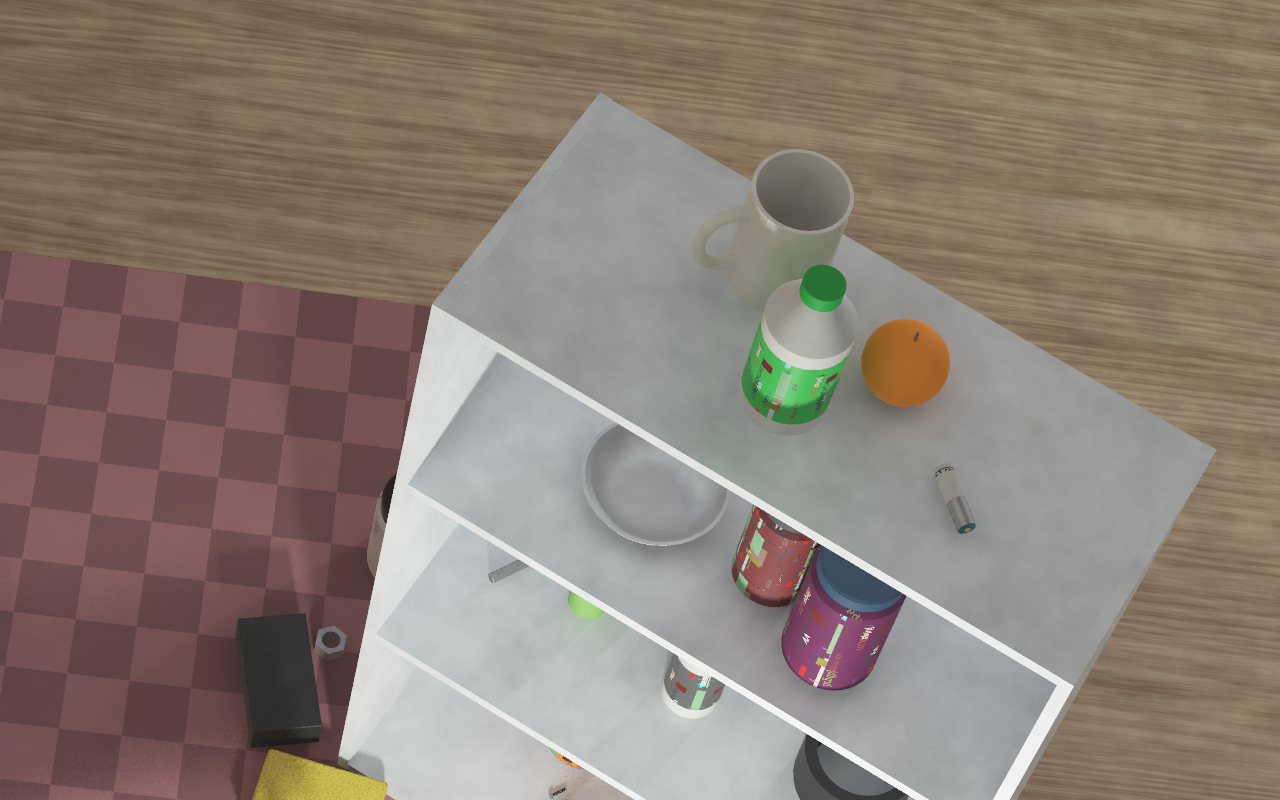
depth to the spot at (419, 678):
3.22 m
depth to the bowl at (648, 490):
2.79 m
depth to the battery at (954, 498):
2.53 m
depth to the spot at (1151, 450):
2.60 m
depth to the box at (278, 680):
3.17 m
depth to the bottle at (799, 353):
2.47 m
